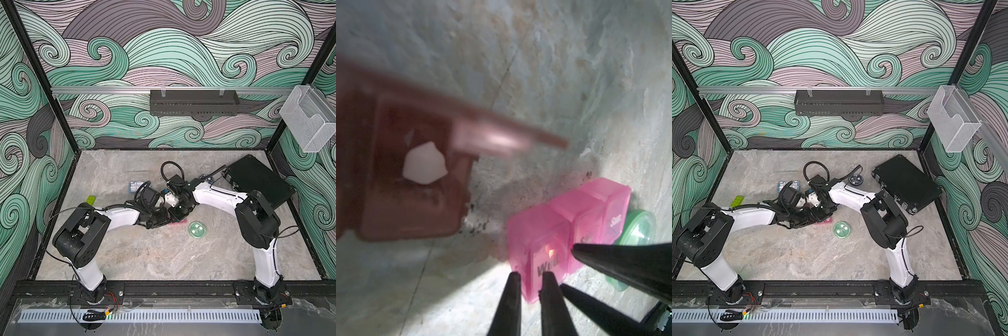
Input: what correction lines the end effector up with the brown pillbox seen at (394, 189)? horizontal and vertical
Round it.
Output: Left by 5cm, up by 5cm.
